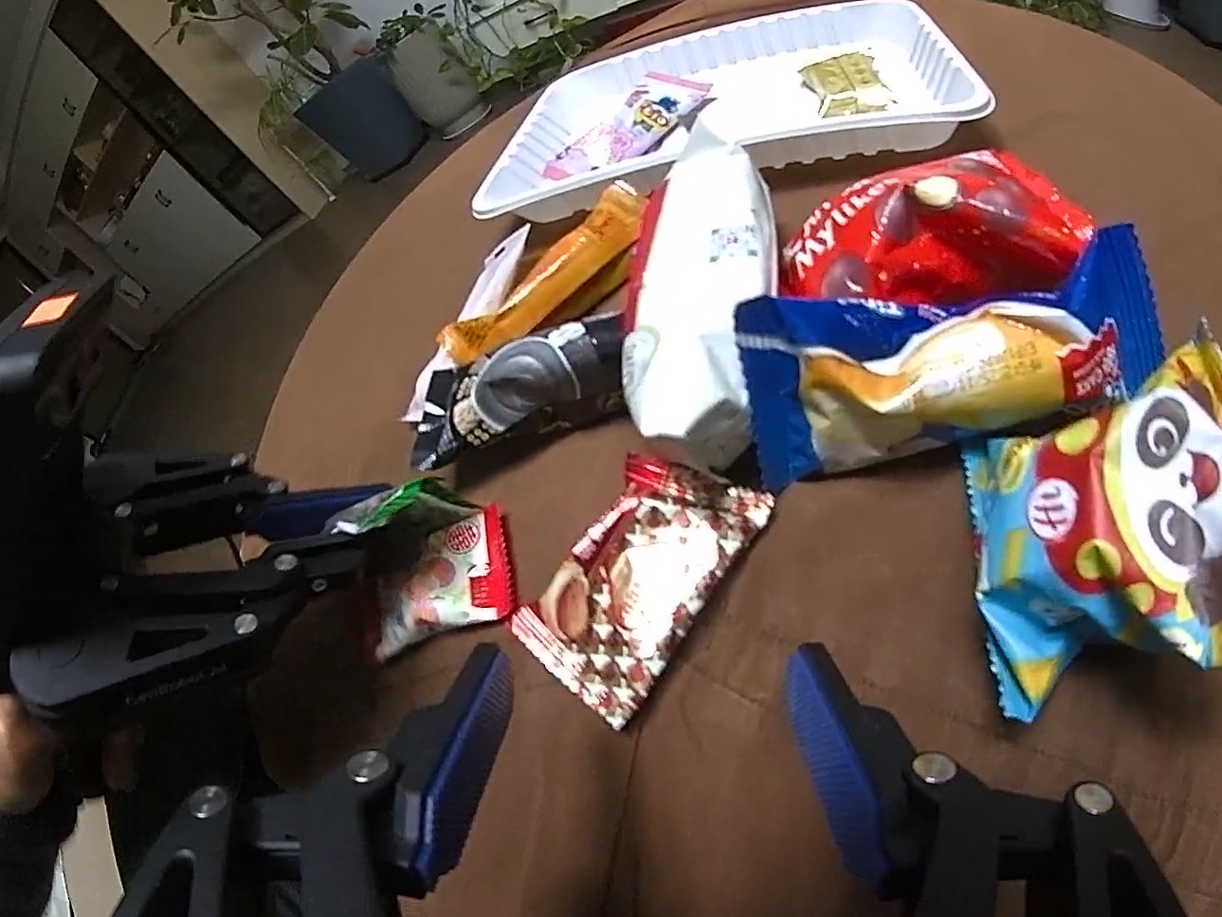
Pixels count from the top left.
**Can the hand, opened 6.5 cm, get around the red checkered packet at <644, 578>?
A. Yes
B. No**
A.

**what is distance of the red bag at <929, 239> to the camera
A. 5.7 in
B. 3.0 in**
A.

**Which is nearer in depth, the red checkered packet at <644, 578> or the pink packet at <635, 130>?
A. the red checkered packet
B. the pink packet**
A.

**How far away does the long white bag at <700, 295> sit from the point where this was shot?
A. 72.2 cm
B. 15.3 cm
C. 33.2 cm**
B.

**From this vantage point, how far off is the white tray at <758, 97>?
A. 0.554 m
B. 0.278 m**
B.

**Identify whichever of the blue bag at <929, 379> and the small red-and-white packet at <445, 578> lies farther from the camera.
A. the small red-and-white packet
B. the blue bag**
A.

